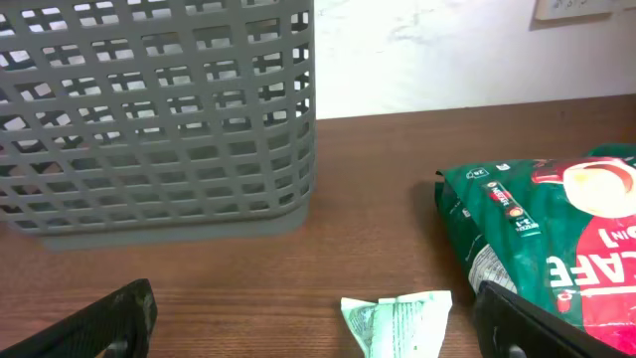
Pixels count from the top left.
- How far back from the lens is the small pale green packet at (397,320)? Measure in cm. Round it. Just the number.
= 22
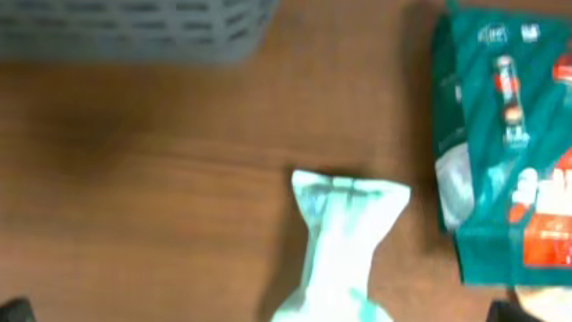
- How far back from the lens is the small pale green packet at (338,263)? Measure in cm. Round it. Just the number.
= 30
